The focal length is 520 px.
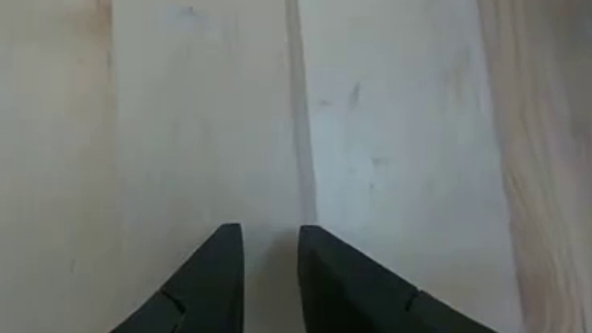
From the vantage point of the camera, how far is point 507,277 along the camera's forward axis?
0.406 ft

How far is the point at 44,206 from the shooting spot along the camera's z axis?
4.19 inches

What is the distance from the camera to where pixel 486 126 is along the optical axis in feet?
0.422

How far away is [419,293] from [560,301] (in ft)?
0.210

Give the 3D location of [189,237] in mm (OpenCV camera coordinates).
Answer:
(-23, 15, 112)

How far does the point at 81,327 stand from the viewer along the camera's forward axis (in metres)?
0.104

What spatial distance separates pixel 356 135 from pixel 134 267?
0.057 metres

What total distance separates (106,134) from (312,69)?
4.9cm

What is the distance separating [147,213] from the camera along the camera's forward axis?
110mm

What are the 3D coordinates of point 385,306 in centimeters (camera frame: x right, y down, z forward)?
(1.2, 1.9, 7.3)

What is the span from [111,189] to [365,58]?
0.066 meters

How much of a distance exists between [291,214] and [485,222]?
4.4 centimetres

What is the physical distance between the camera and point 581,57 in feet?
0.447

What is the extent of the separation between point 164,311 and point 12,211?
0.058 meters

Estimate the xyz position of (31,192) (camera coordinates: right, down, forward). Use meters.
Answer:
(-0.057, 0.006, 0.106)

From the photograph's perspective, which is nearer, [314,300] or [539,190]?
[314,300]

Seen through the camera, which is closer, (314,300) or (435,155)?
(314,300)

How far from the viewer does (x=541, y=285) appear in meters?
0.125

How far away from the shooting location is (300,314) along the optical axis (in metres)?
0.114

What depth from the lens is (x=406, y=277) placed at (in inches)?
4.70

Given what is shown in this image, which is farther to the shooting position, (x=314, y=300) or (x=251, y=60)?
(x=251, y=60)
